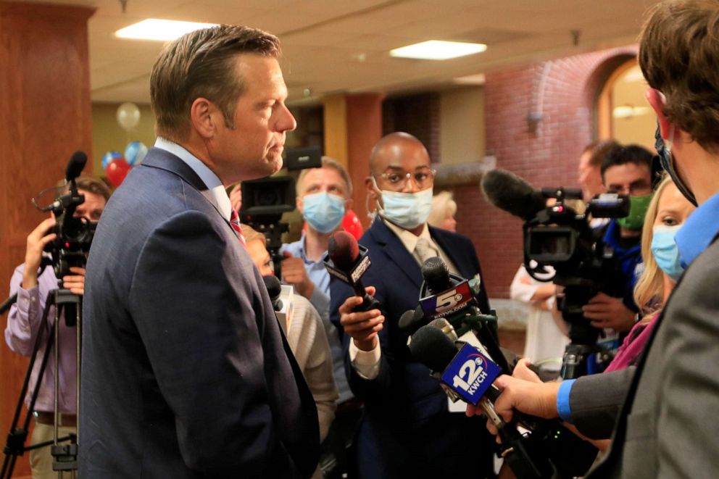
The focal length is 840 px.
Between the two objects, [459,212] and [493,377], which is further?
[459,212]

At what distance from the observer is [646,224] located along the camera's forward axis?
98.7 inches

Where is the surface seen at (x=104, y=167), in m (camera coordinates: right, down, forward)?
(-2.46, -0.70, 8.10)

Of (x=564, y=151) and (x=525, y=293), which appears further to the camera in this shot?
(x=564, y=151)

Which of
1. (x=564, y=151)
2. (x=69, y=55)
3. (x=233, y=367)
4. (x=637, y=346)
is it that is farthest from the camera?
(x=564, y=151)

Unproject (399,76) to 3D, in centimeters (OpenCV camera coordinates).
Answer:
(45, -186, 957)

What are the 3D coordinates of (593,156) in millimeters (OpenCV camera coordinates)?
(1346, -474, 4820)

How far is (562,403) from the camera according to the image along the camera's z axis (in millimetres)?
1719

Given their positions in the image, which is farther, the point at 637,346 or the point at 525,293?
the point at 525,293

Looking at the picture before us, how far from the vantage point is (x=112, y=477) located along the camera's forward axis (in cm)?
153

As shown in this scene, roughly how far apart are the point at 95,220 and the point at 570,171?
787 cm

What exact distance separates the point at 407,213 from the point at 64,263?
125cm

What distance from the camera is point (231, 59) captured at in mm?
1645

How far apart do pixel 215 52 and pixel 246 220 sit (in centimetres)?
165

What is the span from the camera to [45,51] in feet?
18.3

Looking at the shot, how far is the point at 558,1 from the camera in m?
6.27

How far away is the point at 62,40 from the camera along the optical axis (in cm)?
566

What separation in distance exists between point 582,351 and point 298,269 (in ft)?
4.20

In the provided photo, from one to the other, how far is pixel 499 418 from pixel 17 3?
4.93 m

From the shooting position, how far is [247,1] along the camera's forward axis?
5941mm

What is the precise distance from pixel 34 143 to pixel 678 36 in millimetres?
5044

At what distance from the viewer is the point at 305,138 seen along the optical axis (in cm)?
1242

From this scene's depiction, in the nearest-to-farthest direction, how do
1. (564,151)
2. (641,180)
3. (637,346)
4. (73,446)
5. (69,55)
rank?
(637,346)
(73,446)
(641,180)
(69,55)
(564,151)
